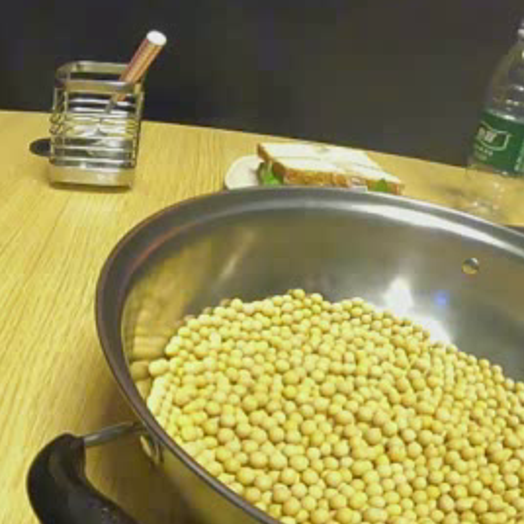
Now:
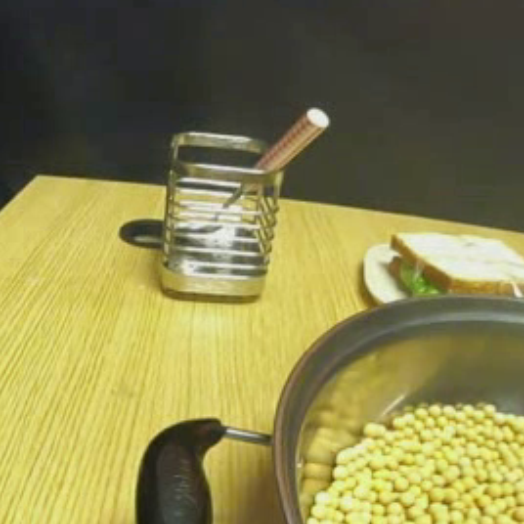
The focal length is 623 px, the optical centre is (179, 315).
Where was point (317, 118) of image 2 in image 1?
[157, 38]
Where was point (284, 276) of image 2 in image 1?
[158, 174]
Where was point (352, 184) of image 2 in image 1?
[254, 121]
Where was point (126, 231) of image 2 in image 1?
[35, 145]
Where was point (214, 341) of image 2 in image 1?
[87, 219]
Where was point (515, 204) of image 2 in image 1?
[404, 136]
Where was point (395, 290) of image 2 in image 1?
[250, 184]
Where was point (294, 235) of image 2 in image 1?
[178, 146]
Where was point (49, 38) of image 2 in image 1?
out of view
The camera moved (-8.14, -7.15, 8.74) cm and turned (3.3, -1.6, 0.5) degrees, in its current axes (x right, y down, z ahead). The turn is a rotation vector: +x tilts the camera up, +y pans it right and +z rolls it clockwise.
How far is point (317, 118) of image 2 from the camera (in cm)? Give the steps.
Same point in image 1: (157, 38)
Lens distortion: too large to triangulate
Depth by eye ≈ 32.3 cm
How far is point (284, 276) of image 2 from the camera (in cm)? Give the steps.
Same point in image 1: (158, 174)
Lens distortion: too large to triangulate
Depth by eye ≈ 45.4 cm
